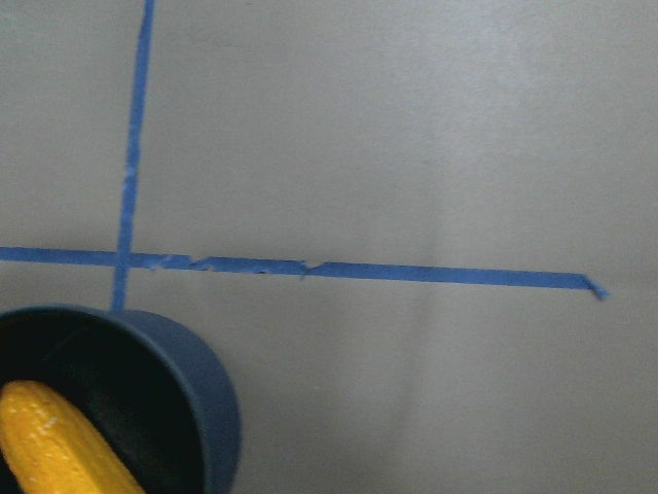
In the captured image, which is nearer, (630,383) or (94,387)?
(630,383)

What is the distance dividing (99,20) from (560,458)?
1.444 feet

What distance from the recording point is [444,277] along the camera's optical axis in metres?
0.316

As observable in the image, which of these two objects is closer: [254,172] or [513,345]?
[513,345]

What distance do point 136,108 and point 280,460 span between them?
264 millimetres

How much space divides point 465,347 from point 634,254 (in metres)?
0.125

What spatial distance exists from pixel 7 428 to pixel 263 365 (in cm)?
15.2

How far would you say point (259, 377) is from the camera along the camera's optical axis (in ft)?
1.044

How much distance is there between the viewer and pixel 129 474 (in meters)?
0.288

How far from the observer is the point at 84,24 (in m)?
0.351

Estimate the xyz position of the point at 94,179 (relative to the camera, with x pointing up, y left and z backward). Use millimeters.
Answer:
(47, 168, -339)

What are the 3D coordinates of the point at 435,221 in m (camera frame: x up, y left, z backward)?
(0.016, -0.071, -0.319)

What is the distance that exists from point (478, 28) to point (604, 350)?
23.1cm

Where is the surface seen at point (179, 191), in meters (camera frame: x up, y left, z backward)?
(0.038, 0.106, -0.334)

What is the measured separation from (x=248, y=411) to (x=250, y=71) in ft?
0.772

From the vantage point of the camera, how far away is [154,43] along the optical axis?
346 millimetres

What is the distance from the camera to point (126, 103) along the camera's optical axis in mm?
343

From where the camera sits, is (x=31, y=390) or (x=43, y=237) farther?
(x=43, y=237)

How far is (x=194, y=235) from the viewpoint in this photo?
330 millimetres

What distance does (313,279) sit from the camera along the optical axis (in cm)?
32.2

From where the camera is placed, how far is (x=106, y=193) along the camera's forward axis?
0.337 m
